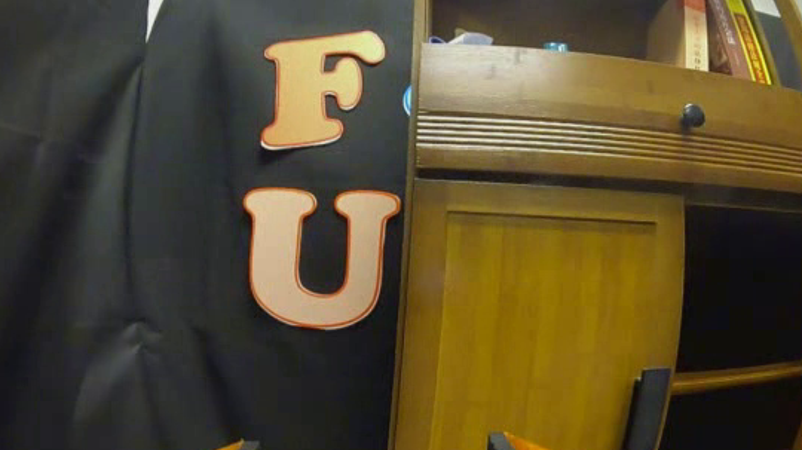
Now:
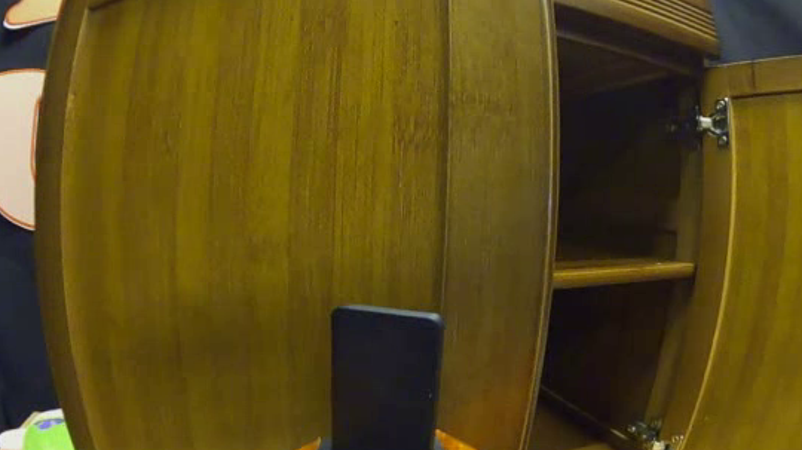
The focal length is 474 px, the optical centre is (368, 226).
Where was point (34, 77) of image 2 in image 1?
[297, 199]
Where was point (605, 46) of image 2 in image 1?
[770, 207]
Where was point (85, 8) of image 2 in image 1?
[436, 205]
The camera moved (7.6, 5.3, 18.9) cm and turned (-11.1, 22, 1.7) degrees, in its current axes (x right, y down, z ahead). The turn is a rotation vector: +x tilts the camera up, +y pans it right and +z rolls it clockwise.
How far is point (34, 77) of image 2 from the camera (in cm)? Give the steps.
Same point in image 1: (297, 199)
Lens distortion: too large to triangulate
Depth ~ 67.3 cm
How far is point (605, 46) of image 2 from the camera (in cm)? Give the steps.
Same point in image 1: (770, 207)
Lens distortion: too large to triangulate
Depth ~ 36.5 cm
